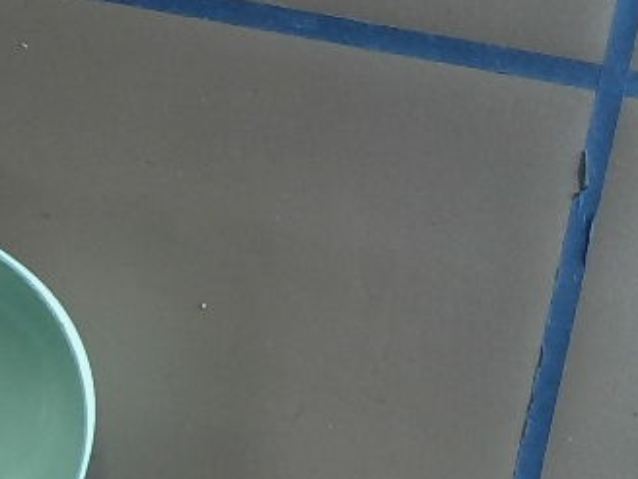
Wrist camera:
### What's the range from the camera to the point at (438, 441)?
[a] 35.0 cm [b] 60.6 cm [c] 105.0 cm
[a] 35.0 cm

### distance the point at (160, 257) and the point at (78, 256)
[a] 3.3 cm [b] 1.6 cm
[a] 3.3 cm

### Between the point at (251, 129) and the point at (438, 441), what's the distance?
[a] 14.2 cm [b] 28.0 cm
[a] 14.2 cm

